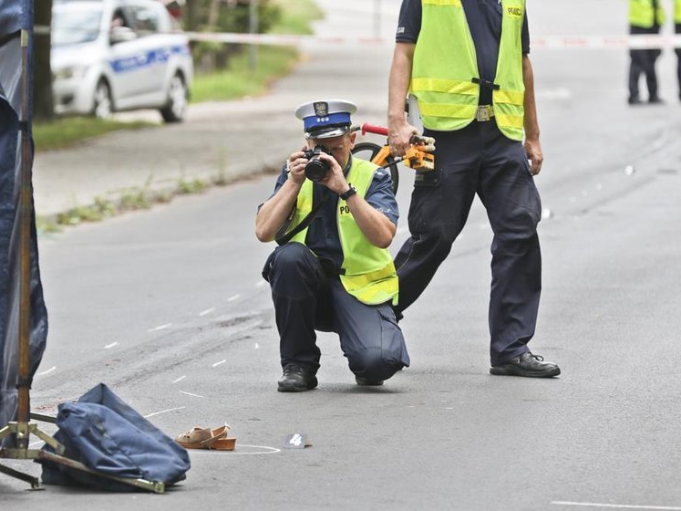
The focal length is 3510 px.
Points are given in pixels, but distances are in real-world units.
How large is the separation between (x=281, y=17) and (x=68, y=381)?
57487 mm

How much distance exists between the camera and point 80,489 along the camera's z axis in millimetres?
11680

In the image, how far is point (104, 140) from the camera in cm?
3994

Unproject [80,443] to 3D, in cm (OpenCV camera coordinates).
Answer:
(-84, 61, 1137)

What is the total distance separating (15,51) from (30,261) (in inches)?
28.1

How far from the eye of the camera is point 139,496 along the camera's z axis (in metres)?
11.4

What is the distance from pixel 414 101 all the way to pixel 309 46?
5924cm

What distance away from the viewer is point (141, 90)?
45188 millimetres

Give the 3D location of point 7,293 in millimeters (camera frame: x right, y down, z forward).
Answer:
(-1085, 123, 11438)

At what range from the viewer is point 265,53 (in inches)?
2655

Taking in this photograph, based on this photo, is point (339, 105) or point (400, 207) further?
point (400, 207)

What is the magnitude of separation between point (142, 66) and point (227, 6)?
18.9 meters

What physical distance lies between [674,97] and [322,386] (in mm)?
34059

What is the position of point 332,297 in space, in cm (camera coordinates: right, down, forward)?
(-4, 18, 1542)

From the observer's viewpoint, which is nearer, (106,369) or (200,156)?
(106,369)

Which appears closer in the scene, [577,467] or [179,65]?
[577,467]

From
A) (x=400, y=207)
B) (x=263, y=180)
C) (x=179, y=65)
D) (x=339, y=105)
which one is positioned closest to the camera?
(x=339, y=105)

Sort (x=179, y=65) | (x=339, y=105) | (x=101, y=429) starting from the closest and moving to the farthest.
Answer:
(x=101, y=429) → (x=339, y=105) → (x=179, y=65)

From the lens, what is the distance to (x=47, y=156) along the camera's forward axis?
37.0 m

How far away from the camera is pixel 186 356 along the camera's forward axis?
56.6 feet

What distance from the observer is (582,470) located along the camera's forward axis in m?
12.1

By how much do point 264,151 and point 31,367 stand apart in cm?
2613

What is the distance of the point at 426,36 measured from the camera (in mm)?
15883
